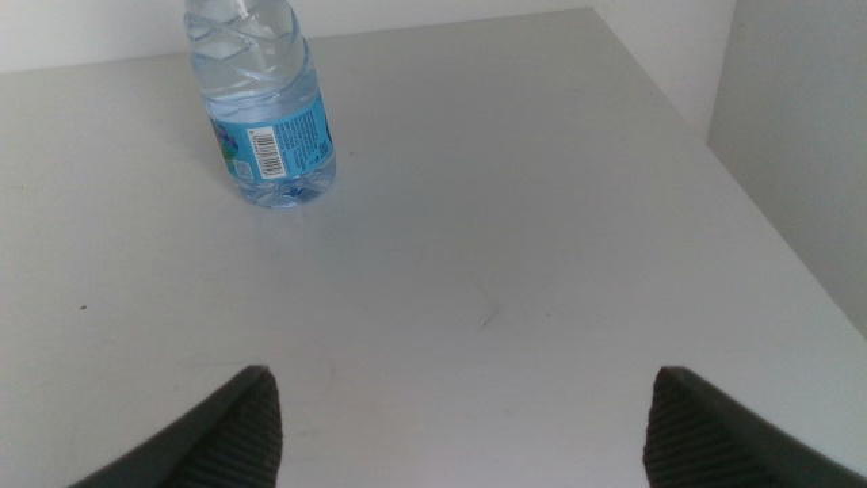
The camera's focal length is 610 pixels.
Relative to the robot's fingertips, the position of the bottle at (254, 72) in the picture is higher.
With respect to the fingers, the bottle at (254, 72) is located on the left.
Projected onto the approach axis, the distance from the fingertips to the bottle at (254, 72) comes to 240 mm.
